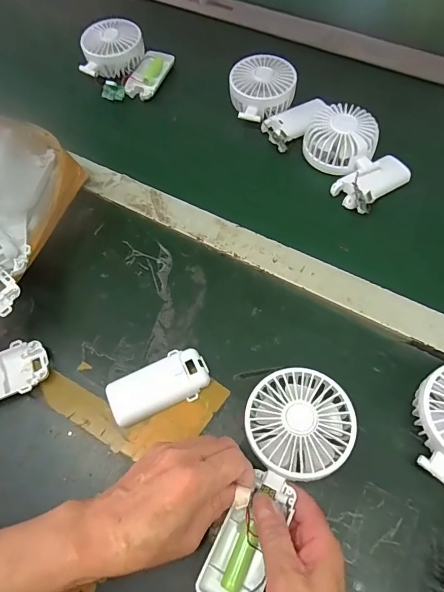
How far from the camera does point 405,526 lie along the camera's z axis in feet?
1.062

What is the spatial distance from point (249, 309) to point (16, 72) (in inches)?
26.10

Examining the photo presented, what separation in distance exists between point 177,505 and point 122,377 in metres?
0.146

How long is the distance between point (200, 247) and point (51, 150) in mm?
196

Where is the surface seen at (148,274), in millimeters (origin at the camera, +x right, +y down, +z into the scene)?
(-82, -24, 441)

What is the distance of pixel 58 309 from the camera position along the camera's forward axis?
0.429 metres

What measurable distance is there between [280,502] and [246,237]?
0.266 meters

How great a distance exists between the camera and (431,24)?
4.544 ft

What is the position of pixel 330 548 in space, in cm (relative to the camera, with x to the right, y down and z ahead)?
(7.5, 17.4, 27.2)

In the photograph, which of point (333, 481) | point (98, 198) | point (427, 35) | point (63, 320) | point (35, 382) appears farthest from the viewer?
point (427, 35)

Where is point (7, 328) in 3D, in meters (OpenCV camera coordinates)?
(-0.223, 0.034, 0.413)

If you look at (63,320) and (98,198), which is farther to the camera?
(98,198)

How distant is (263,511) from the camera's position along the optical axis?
0.962ft

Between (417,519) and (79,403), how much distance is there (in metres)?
0.311

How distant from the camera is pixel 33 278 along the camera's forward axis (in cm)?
44.5

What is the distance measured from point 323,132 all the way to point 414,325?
247mm

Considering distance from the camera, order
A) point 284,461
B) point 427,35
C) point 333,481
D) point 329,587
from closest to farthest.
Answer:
point 329,587, point 284,461, point 333,481, point 427,35

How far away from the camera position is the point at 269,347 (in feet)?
1.315

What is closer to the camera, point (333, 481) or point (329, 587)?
point (329, 587)

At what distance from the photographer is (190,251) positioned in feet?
1.479

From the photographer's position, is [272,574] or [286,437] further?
[286,437]

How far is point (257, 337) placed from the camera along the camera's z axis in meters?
0.405

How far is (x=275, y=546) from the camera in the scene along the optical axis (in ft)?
0.894
